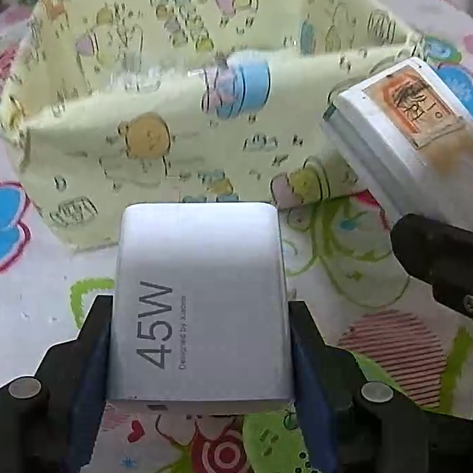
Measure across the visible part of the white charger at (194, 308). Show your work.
Real span ≈ 4.4 cm
Edges: (113, 308), (287, 308)
Span in the image = 287 - 113 = 174 px
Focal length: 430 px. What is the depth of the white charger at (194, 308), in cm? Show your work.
Depth = focal length × real span / span in the image = 430 × 4.4 / 174 = 10.9 cm
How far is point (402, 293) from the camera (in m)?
0.198
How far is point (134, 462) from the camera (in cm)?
16.1
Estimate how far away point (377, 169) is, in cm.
11.5
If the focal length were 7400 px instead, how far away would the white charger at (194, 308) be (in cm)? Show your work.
Depth = focal length × real span / span in the image = 7400 × 4.4 / 174 = 187.1 cm
